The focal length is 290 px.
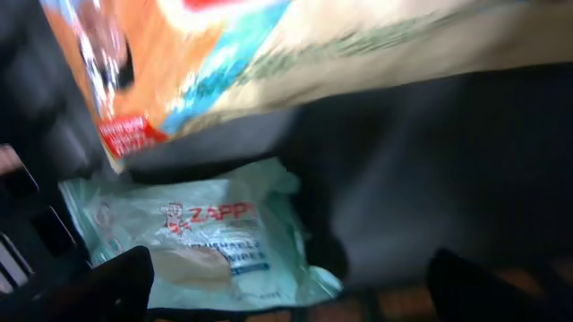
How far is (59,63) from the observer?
15.0 centimetres

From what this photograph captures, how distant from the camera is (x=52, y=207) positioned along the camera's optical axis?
0.505 ft

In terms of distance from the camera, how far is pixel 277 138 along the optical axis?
142 mm

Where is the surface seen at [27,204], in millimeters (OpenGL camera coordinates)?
(-132, -22, -146)

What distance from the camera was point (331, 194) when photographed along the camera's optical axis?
0.484ft

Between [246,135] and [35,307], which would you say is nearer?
[35,307]

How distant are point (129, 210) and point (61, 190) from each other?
0.06m

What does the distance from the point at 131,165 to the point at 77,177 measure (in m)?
0.04

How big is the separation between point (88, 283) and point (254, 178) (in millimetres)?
70

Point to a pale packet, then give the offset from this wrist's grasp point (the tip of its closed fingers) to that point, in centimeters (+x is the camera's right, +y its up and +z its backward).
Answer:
(207, 236), offset (-3.5, 0.0, -3.3)

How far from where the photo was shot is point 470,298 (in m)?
0.07

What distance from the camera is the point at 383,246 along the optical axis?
0.500 feet

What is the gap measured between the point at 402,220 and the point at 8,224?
19.2 cm

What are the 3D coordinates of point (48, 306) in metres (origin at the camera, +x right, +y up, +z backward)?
(-0.051, -0.031, -0.061)

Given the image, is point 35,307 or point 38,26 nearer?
point 35,307

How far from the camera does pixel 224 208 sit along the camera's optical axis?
126 millimetres

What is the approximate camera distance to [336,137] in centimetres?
13.8
